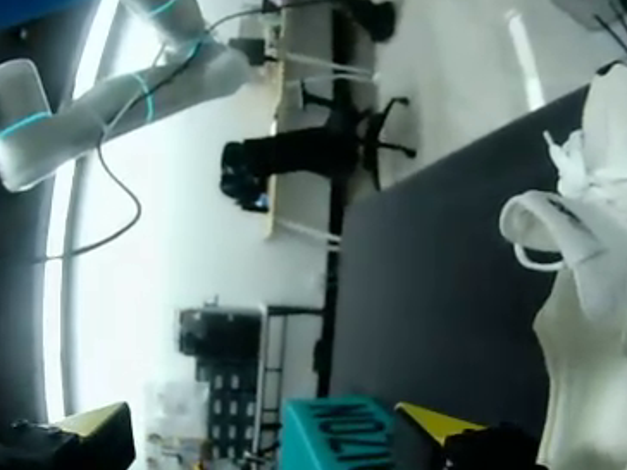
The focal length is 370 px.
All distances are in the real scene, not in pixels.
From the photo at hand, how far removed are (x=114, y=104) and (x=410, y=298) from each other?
528 millimetres

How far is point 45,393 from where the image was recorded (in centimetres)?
214.6

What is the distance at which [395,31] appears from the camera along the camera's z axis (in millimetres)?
2361

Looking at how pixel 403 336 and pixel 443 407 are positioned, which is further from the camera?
pixel 403 336

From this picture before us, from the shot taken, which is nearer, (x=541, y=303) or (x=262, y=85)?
(x=541, y=303)

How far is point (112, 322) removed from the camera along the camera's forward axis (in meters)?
2.795

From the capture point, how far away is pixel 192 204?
9.986ft

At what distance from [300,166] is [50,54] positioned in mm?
2748

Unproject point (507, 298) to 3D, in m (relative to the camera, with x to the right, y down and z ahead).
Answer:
(0.202, 0.059, 0.334)

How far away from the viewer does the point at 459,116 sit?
5.460ft

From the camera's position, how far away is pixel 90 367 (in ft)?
8.880

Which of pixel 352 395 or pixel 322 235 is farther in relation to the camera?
pixel 322 235

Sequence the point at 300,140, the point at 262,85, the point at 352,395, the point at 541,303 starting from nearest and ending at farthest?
the point at 541,303, the point at 352,395, the point at 300,140, the point at 262,85

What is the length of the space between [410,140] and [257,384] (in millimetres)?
2075

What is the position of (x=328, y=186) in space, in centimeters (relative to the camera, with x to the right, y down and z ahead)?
(13.8, -44.1, 331.6)

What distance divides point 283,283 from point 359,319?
2.453m

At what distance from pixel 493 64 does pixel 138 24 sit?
3.409 m

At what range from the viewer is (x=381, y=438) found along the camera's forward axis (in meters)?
0.449

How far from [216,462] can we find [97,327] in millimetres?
1669

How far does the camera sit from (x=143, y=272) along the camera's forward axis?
114.11 inches

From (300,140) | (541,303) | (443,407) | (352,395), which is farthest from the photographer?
(300,140)

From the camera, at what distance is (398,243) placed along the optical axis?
60.2 centimetres

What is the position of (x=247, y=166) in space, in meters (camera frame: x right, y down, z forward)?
(-0.379, -0.406, 2.078)
